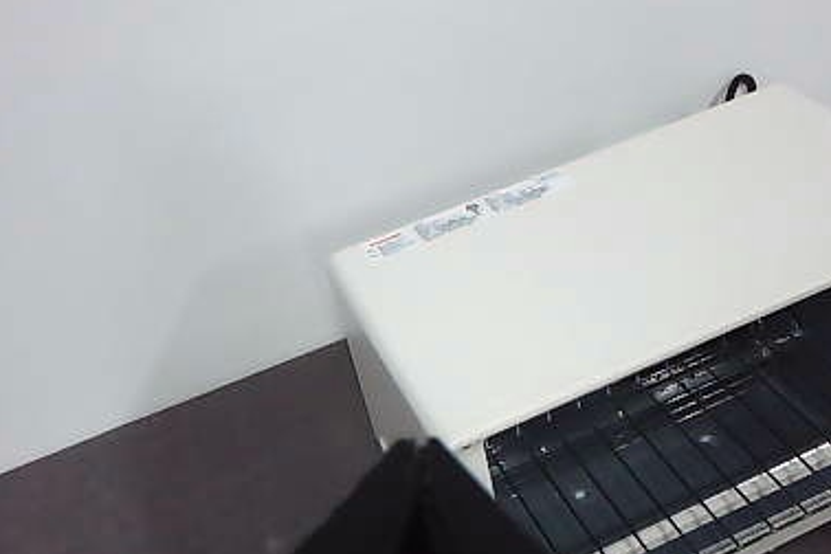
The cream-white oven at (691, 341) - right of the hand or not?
Yes.
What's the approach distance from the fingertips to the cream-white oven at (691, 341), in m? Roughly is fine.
0.38m.
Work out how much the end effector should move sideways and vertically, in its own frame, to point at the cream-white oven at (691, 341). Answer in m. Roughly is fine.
Right 0.15m, down 0.15m.
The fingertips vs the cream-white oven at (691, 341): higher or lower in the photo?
Lower.
